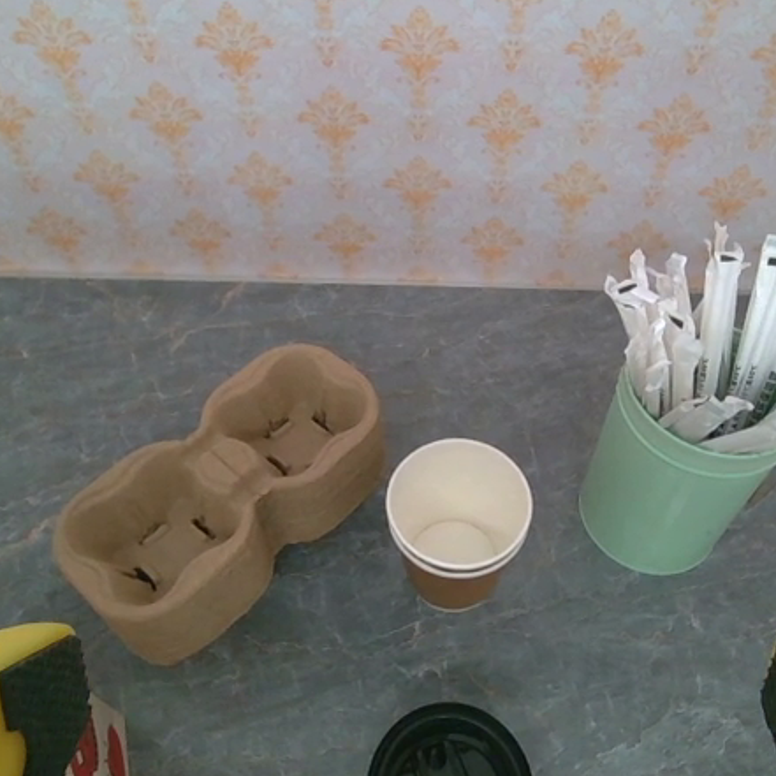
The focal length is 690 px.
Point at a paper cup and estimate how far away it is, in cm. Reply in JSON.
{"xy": [458, 527], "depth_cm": 49.6}
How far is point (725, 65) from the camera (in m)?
0.532
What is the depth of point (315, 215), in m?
0.652
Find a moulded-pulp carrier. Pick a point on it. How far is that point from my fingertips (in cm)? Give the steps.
Where the fingertips would meet: at (426, 656), depth ≈ 9.3 cm
Moulded-pulp carrier: at (224, 490), depth ≈ 41.7 cm
Ahead = object depth - fingertip depth = 41.7 - 9.3 = 32.4 cm
Right of the fingertips ≈ -12.2 cm
Down from the fingertips ≈ 2.1 cm
Straight-line distance = sqrt(ahead^2 + right^2 + down^2) = sqrt(32.4^2 + (-12.2)^2 + 2.1^2) = 34.7 cm
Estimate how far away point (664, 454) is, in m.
0.396
